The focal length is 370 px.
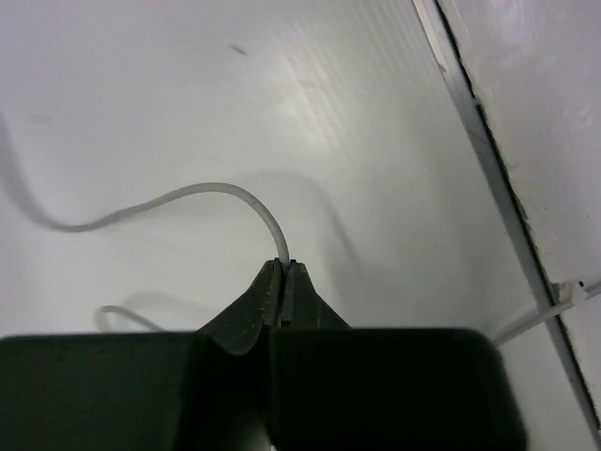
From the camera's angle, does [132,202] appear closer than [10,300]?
Yes

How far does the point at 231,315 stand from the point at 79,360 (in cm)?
5.9

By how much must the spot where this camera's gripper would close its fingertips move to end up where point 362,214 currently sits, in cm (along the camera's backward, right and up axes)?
(-4.9, 3.8, 2.5)

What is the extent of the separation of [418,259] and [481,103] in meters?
0.083

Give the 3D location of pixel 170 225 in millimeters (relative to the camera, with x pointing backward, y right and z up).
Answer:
(-226, -82, 0)

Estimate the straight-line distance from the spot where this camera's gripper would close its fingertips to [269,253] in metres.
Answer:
0.068

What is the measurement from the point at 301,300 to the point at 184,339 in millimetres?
67

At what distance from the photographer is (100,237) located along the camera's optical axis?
240mm

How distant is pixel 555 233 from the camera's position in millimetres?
177

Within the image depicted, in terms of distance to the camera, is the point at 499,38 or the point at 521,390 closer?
the point at 499,38

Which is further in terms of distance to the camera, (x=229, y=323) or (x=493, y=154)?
(x=493, y=154)

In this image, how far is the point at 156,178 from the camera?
0.721 feet

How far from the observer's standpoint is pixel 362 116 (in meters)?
0.186

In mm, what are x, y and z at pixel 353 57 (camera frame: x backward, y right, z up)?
(-180, 24, 83)

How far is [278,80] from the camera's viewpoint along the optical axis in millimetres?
190

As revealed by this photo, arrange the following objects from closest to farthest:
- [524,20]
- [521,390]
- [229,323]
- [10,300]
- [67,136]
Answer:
[229,323]
[524,20]
[521,390]
[67,136]
[10,300]

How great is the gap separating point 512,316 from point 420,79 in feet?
0.433

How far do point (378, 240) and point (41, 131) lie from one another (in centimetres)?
21.8

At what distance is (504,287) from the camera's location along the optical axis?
0.628 ft

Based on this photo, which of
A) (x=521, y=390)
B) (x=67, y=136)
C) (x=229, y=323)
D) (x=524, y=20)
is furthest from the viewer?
(x=67, y=136)

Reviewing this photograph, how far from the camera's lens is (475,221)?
0.187 metres

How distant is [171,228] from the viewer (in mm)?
226

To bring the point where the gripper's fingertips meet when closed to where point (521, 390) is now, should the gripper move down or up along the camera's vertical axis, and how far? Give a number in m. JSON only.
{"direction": "down", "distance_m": 0.073}

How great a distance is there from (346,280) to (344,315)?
22 mm

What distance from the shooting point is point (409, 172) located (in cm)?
18.8

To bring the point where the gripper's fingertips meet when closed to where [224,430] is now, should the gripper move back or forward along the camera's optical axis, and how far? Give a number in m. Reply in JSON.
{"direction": "back", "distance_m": 0.097}

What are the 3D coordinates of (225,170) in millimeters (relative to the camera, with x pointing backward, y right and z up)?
(-209, -44, 31)
